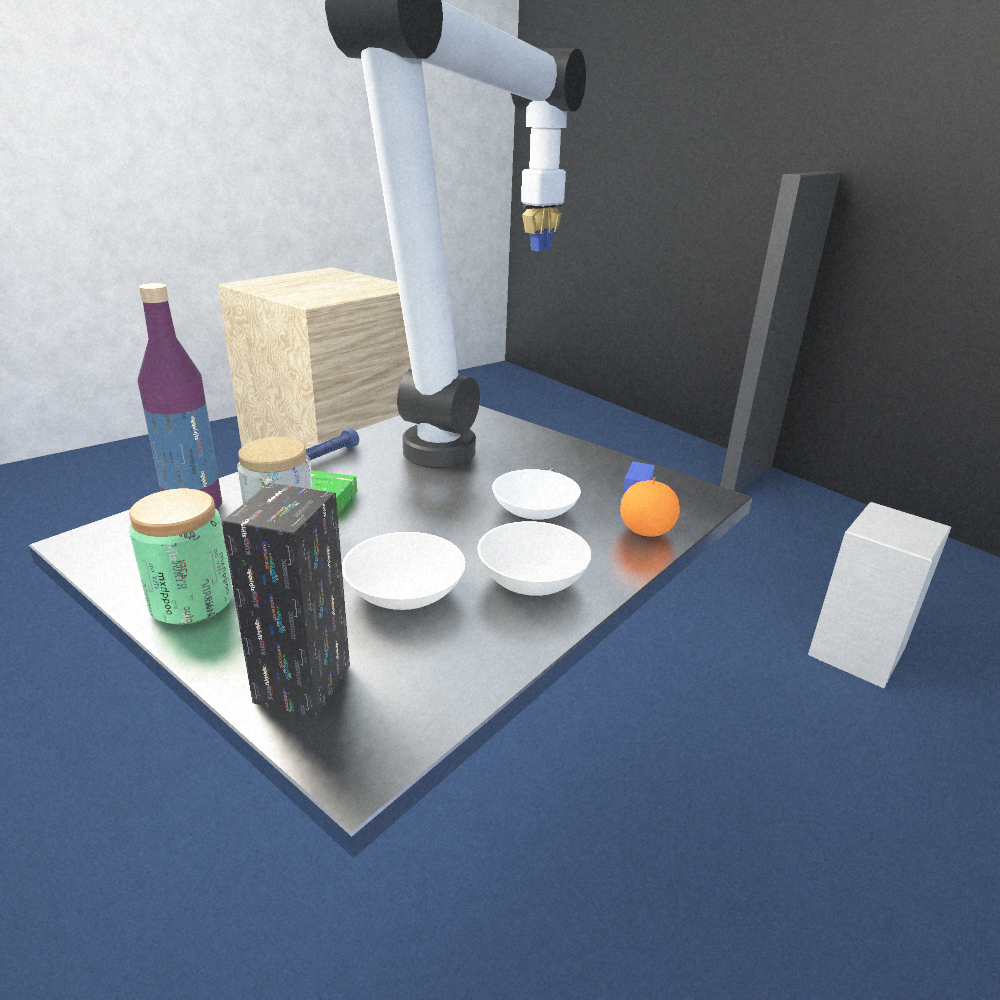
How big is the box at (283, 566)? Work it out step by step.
True size ≈ 21.1 cm
Edge pixels: (277, 484), (295, 712)
Size in pixels = √((295 − 277)² + (712 − 484)²) = 229 px
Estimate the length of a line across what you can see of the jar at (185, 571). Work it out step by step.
True size ≈ 14.4 cm
Edge pixels: (166, 490), (197, 621)
Size in pixels = √((197 − 166)² + (621 − 490)²) = 135 px
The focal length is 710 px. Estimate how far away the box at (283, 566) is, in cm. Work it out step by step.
Distance from the camera = focal length × true size ÷ size in pixels = 710 × 21.1 ÷ 229 = 65.4 cm
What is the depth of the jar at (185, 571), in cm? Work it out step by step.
Distance from the camera = focal length × true size ÷ size in pixels = 710 × 14.4 ÷ 135 = 75.7 cm
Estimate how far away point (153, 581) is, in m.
0.740
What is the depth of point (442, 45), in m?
0.882
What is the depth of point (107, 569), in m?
0.858
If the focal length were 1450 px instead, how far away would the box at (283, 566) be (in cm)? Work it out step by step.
Distance from the camera = focal length × true size ÷ size in pixels = 1450 × 21.1 ÷ 229 = 133.6 cm
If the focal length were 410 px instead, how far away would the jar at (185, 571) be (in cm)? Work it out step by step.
Distance from the camera = focal length × true size ÷ size in pixels = 410 × 14.4 ÷ 135 = 43.7 cm
